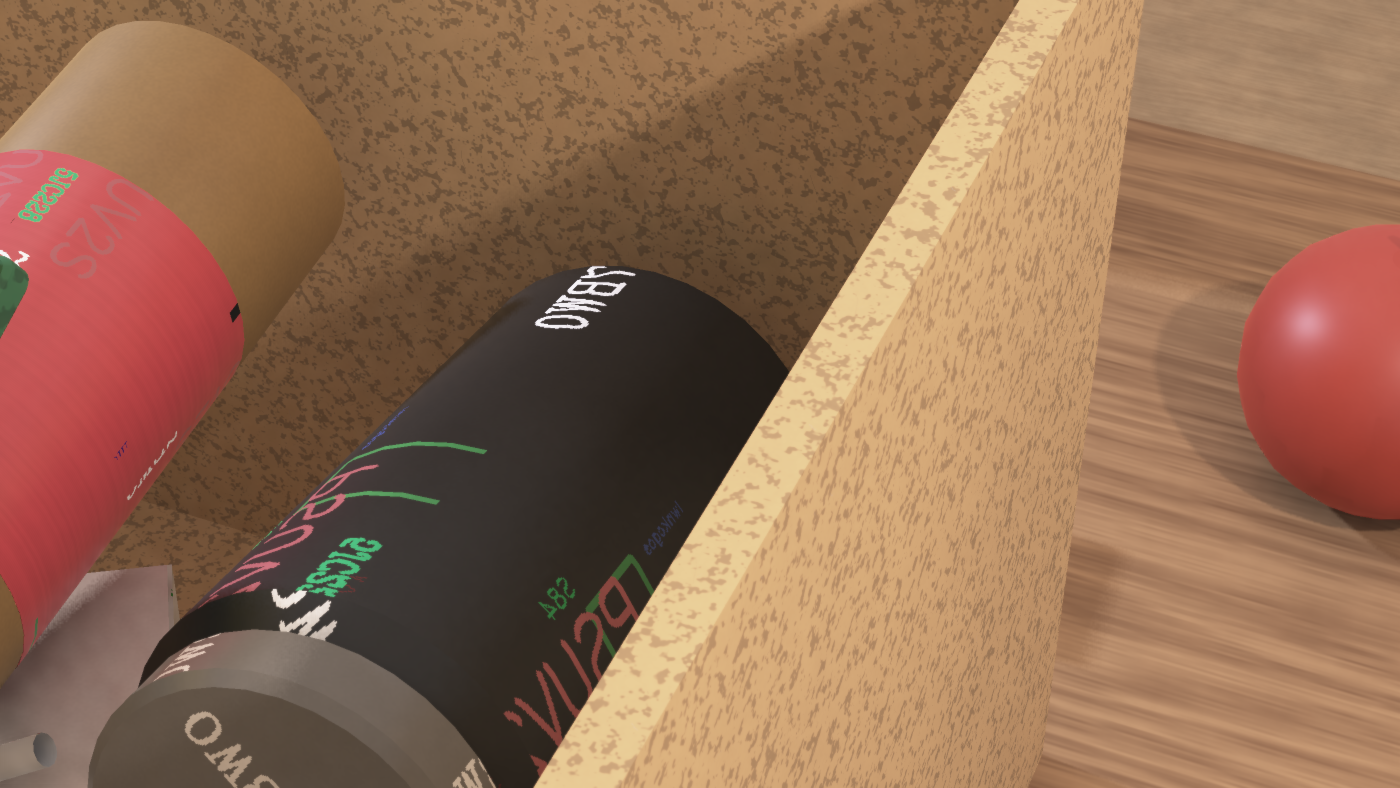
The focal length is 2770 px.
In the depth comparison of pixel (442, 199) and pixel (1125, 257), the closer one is pixel (442, 199).
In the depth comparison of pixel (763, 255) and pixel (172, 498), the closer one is pixel (763, 255).
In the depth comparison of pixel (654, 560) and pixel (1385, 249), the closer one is pixel (654, 560).
